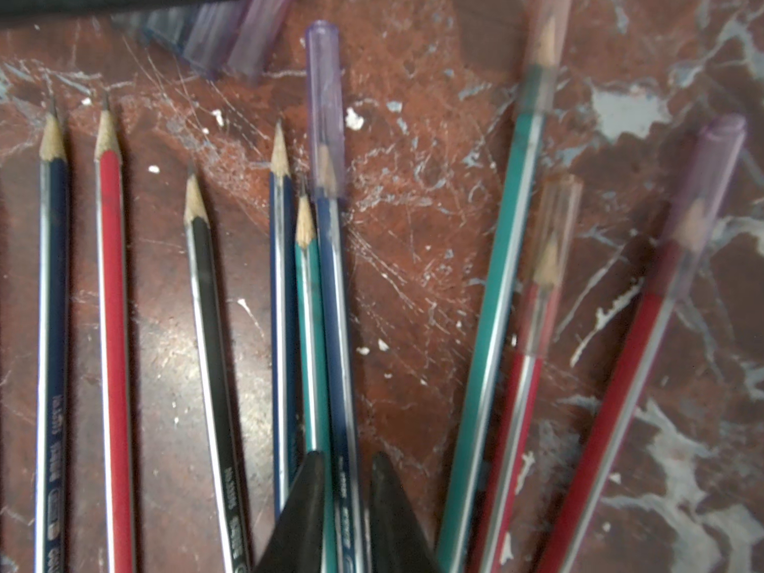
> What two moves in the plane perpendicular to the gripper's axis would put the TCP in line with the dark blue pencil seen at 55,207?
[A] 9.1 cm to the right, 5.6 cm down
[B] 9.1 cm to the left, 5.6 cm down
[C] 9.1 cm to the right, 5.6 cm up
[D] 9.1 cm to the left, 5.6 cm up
D
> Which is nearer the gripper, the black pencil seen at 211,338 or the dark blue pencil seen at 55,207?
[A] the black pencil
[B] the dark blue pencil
A
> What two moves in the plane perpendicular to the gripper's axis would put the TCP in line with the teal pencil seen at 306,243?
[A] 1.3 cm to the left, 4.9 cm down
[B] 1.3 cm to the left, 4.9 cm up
B
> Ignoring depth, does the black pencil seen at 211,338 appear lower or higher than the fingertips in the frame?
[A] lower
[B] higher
B
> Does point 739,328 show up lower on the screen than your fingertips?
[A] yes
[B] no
B
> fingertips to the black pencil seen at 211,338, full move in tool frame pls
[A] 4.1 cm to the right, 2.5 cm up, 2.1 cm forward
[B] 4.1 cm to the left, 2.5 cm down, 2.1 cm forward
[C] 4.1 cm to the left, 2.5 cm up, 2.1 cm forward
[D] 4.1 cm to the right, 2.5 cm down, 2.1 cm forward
C
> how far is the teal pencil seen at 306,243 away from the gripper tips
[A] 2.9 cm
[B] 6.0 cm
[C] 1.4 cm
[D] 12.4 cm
B
